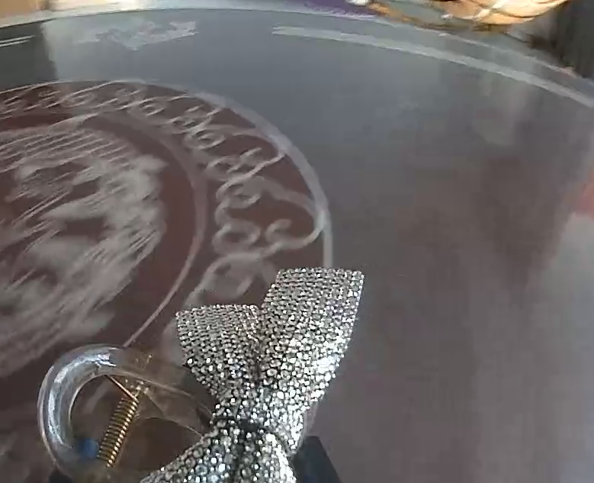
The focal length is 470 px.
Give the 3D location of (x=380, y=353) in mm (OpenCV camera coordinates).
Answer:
(34, 43, 181)

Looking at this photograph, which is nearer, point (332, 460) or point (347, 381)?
point (332, 460)

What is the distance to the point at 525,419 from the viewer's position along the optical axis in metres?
0.166

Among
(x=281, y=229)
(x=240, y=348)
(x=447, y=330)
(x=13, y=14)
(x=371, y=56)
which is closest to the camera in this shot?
(x=240, y=348)

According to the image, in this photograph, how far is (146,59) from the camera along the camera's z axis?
373mm

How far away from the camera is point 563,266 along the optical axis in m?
0.232

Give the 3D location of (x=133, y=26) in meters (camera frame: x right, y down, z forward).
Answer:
(-0.158, -0.236, 0.443)

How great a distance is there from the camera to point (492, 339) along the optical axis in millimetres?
192

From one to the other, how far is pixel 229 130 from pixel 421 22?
76.93 inches

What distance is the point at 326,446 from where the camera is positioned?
0.151 metres

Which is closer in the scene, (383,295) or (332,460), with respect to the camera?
(332,460)

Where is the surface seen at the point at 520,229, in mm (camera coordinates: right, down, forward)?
(128, -12, 248)

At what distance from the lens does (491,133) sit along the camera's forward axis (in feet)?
1.059

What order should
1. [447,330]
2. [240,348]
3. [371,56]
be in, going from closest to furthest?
[240,348]
[447,330]
[371,56]

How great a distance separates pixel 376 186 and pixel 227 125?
0.102 metres

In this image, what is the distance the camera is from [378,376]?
17.3 centimetres

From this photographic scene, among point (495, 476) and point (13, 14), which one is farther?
point (13, 14)

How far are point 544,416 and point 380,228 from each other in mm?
117

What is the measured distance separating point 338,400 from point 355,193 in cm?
12.0

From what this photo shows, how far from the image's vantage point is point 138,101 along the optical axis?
0.314 meters

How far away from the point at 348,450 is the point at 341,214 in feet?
0.397

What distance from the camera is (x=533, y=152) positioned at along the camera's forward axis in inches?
12.36

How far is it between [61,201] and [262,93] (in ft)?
0.536
